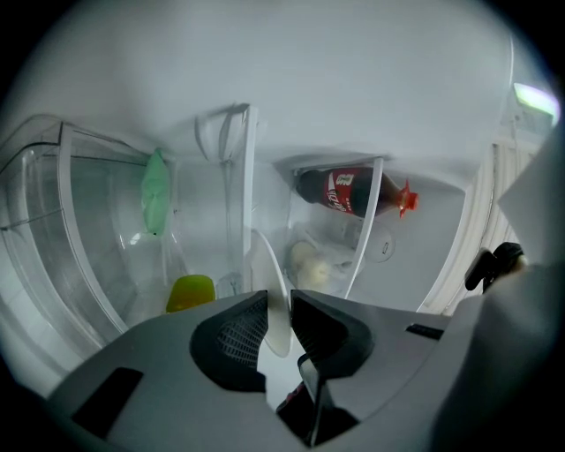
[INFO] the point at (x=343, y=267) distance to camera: 38.6 cm
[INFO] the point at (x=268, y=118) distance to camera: 11.2 cm
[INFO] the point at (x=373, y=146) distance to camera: 14.1 cm
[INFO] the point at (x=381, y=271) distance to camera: 34.7 cm
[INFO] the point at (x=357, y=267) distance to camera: 21.8 cm
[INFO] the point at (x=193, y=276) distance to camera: 30.0 cm
